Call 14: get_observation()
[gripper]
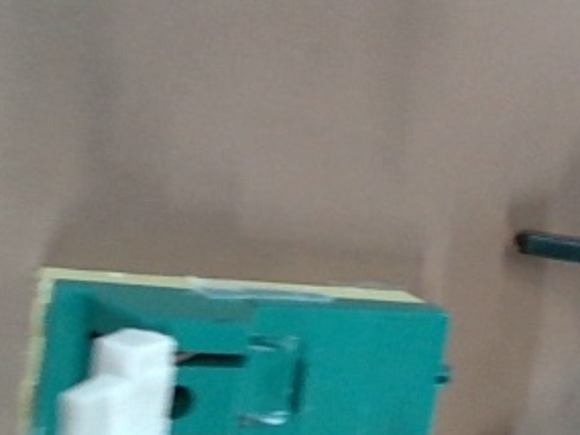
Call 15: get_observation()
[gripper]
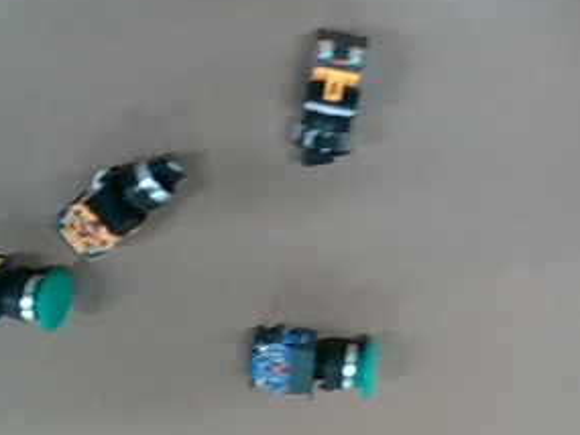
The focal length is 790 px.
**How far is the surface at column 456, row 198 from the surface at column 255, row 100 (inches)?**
Roughly 5.4 inches

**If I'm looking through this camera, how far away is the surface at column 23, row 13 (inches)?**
Roughly 18.3 inches

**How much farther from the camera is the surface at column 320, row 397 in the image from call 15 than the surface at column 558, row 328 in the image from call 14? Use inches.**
9.5 inches

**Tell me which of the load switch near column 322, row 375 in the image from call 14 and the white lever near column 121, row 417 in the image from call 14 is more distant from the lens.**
The load switch

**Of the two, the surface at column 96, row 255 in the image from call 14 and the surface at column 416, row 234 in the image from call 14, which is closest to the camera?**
The surface at column 96, row 255 in the image from call 14

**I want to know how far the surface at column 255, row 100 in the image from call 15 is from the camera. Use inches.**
Roughly 18.6 inches

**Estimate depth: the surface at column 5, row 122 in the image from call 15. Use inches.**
Roughly 19.3 inches

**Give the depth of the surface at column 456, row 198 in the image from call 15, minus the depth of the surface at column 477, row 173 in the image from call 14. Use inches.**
8.1 inches

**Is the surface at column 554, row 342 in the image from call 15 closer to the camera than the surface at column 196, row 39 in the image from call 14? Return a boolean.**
False

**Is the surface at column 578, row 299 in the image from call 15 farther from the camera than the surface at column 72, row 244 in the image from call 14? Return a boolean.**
True

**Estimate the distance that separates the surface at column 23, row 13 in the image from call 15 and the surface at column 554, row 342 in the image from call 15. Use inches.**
Roughly 15.3 inches

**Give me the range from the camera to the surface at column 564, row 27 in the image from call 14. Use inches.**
Roughly 11.2 inches

